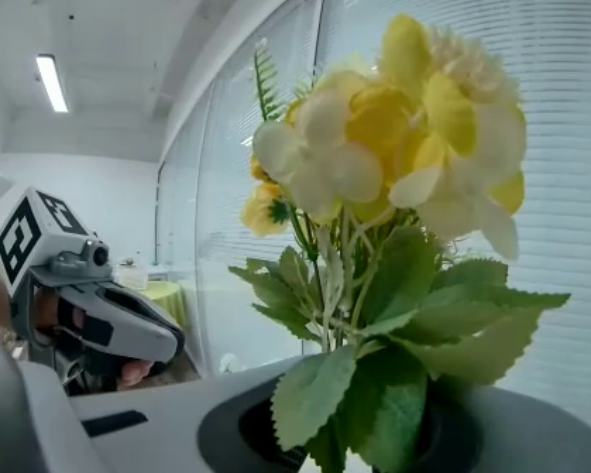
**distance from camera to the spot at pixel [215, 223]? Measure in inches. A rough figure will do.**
45

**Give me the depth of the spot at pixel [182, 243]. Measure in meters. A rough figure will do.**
1.79

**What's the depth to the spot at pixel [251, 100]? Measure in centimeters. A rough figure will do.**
91

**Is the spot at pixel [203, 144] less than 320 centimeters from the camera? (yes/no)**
Yes.

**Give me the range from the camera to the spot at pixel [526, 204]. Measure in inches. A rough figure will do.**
8

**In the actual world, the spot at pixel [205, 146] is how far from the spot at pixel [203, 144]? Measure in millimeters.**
51

